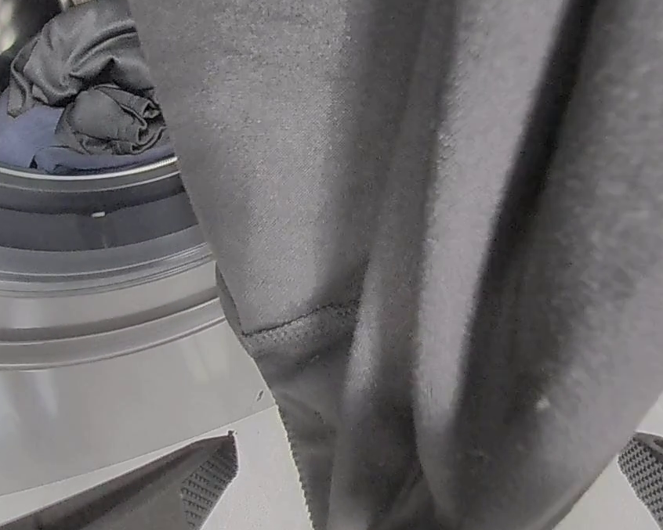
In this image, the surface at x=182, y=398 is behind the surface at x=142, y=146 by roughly 9.2cm.
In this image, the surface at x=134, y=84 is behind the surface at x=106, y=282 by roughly 3.9cm.
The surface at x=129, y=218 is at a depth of 25.5cm.
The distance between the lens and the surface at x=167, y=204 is 27.0cm.
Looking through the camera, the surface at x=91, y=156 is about 27.0cm away.
